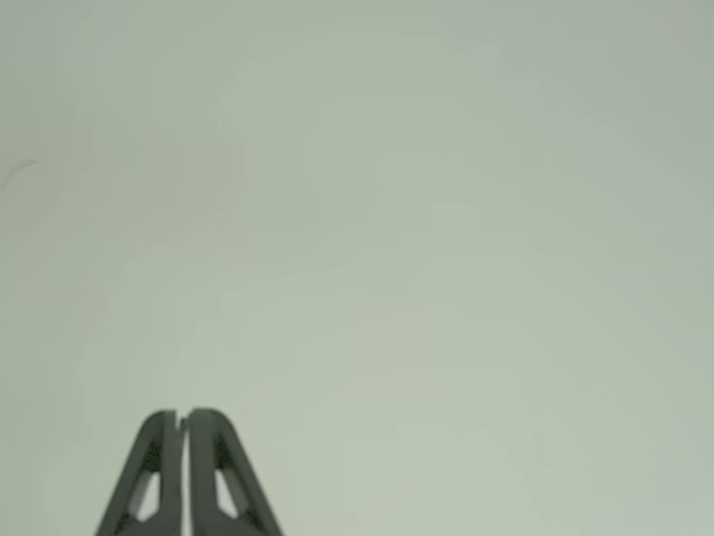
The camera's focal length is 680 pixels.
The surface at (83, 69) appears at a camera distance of 508 mm.
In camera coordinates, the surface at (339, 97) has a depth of 568 mm.
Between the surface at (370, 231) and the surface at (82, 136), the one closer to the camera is the surface at (82, 136).
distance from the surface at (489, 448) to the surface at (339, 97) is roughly 394 mm
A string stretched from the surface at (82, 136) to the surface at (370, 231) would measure 256 mm.
